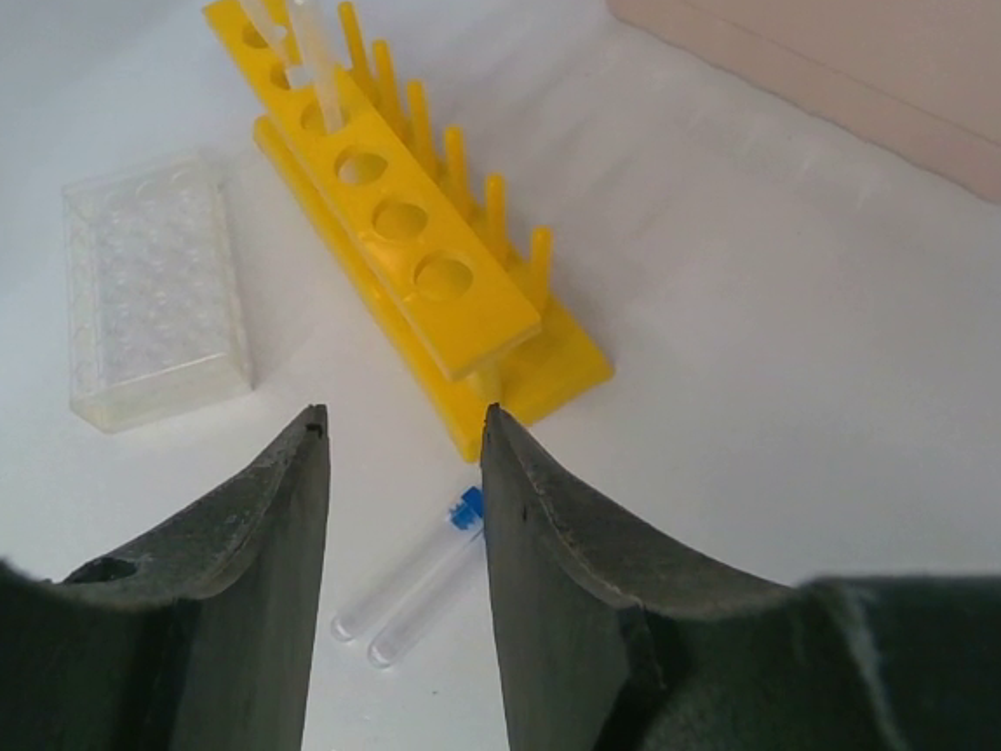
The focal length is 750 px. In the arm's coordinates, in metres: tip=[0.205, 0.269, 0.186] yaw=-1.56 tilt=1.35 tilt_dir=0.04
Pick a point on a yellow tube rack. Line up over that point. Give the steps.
Yellow tube rack: at (491, 344)
Going straight down, the gripper lands at: (471, 570)
Gap right in the picture ≈ 0.016 m
Gap up in the picture ≈ 0.062 m
Picture right, in the arm's axes = (cos(yaw), sin(yaw)) = (cos(-1.56), sin(-1.56)) = (0.011, -1.000)
Picture up, in the arm's axes = (-sin(yaw), cos(yaw)) = (1.000, 0.011)
Move = gap right * picture right + gap up * picture up = 0.016 * (0.011, -1.000) + 0.062 * (1.000, 0.011) = (0.062, -0.015) m
New position = tip + move = (0.205, 0.269) + (0.062, -0.015) = (0.267, 0.254) m
Distance to move = sqrt(0.062^2 + (-0.015)^2) = 0.064 m
Lined up already (within 0.02 m)? 0.064 >= 0.02, so no
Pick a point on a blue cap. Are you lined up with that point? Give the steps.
Blue cap: at (460, 514)
Going straight down, the gripper lands at: (471, 570)
Gap right in the picture ≈ -0.004 m
Gap up in the picture ≈ 0.022 m
Picture right, in the arm's axes = (cos(yaw), sin(yaw)) = (cos(-1.56), sin(-1.56)) = (0.011, -1.000)
Picture up, in the arm's axes = (-sin(yaw), cos(yaw)) = (1.000, 0.011)
Move = gap right * picture right + gap up * picture up = -0.004 * (0.011, -1.000) + 0.022 * (1.000, 0.011) = (0.022, 0.004) m
New position = tip + move = (0.205, 0.269) + (0.022, 0.004) = (0.227, 0.273) m
Distance to move = sqrt(0.022^2 + 0.004^2) = 0.022 m
Lined up (within 0.02 m)? 0.022 >= 0.02, so no
